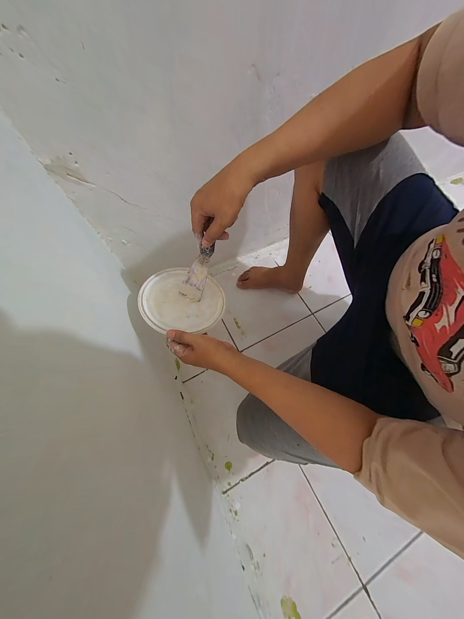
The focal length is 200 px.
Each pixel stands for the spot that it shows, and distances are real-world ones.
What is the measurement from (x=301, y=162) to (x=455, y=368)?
0.315m

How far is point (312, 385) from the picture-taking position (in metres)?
0.328

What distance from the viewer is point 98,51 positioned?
24.5cm

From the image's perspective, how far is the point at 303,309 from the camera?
2.336 feet

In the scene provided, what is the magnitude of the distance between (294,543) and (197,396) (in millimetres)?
416

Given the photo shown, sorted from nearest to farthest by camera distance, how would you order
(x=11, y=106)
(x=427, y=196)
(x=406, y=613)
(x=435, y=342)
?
1. (x=435, y=342)
2. (x=11, y=106)
3. (x=427, y=196)
4. (x=406, y=613)

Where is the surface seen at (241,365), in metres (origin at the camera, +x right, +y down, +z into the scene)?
(0.017, 0.095, 0.333)

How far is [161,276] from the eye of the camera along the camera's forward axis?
0.445 m

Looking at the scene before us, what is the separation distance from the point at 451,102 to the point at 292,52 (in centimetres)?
28.5

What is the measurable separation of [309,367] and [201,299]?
0.264 metres

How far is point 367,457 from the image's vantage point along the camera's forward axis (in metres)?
0.249

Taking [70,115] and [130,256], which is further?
[130,256]

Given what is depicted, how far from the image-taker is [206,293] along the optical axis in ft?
1.478

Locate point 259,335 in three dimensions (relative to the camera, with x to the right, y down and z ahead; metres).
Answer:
(0.093, 0.090, 0.669)

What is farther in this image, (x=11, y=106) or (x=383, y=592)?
(x=383, y=592)

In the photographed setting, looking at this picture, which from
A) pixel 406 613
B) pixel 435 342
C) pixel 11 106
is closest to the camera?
pixel 435 342

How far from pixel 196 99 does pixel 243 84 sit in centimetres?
8.8

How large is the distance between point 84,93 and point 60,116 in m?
0.048

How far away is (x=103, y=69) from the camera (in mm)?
259

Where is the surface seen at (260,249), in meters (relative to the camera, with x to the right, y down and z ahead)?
(0.117, -0.245, 0.800)

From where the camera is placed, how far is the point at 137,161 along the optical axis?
364 millimetres

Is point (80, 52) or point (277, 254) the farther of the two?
point (277, 254)

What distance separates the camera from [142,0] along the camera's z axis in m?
0.224
